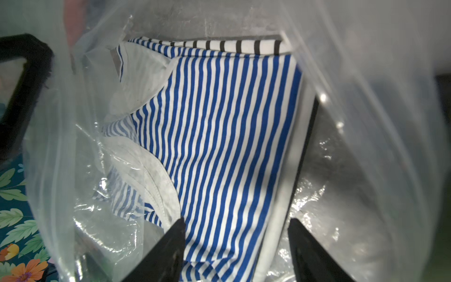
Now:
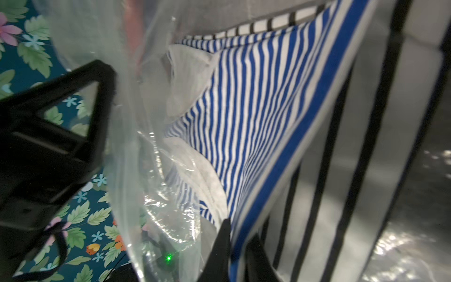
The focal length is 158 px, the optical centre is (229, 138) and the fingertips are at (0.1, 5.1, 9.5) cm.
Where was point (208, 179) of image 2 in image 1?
[157, 178]
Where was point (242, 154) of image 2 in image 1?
[195, 151]
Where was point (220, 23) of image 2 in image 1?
[179, 33]
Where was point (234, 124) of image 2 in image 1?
[188, 123]
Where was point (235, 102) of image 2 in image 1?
[191, 103]
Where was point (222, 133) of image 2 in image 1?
[176, 131]
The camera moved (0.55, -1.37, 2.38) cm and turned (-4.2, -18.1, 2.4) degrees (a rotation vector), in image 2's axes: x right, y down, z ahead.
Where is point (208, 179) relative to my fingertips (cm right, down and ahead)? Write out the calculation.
In image 1: (157, 178)
Lens distortion: small
Without the rotation = (157, 178) rotated by (4.2, 18.1, -2.4) degrees = (213, 165)
Disparity in y = 165 - 179 = -14 px
Pixels from centre = 165 - 138 = 27 px
Depth = (focal length * move down - pixels from centre * move ahead) / disparity = (158 * (-1.37) - 27 * 2.38) / (-14) = (-216.46 - 64.26) / (-14) = -280.72 / (-14) = 20.1 cm
Right of the camera ≈ -2.7 cm
Down from the camera ≈ 4.8 cm
Offset = (right, down, depth) - fingertips = (-2.7, 4.8, 20.1) - (0.1, 5.1, 9.5) = (-2.8, -0.3, 10.6) cm
If I closed now, would that point be between the fingertips? no
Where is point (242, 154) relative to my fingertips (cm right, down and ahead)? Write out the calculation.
In image 1: (195, 151)
Lens distortion: small, but non-square pixels can throw off triangulation
Depth ≈ 15.8 cm
Right of the camera = (x - centre x) * depth / focal length = (242 - 229) * 15.8 / 158 = 1.3 cm
Down from the camera = (y - centre y) * depth / focal length = (154 - 138) * 15.8 / 158 = 1.6 cm
Offset = (right, down, depth) - fingertips = (1.3, 1.6, 15.8) - (0.1, 5.1, 9.5) = (1.2, -3.5, 6.3) cm
If I closed now, would that point be between the fingertips? no
